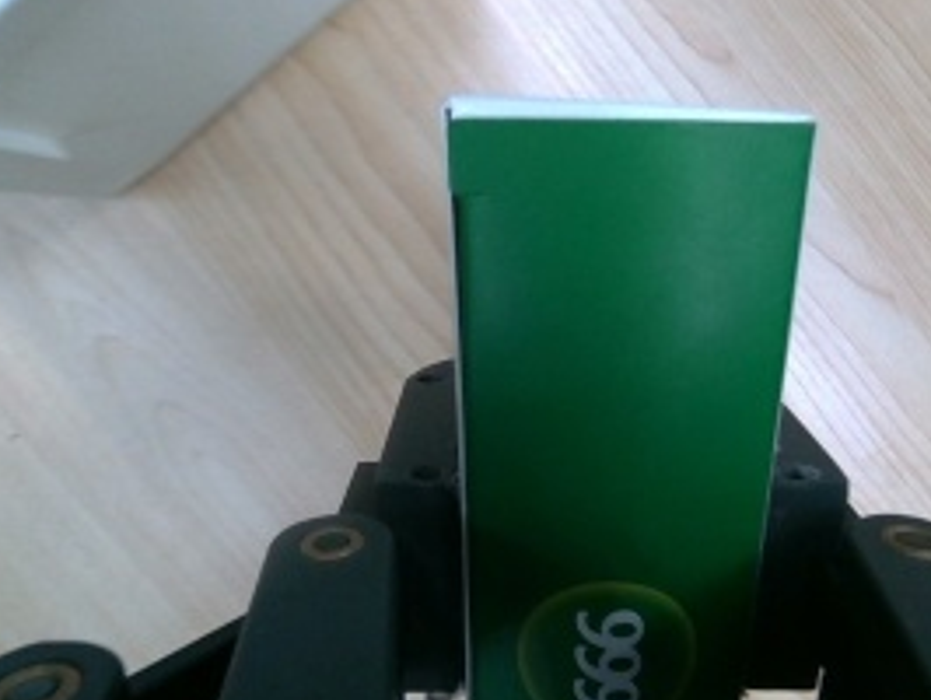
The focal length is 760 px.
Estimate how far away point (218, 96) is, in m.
0.232
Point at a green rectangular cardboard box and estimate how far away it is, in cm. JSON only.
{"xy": [628, 208], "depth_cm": 6.4}
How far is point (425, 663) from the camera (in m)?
0.085
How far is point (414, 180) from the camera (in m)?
0.254
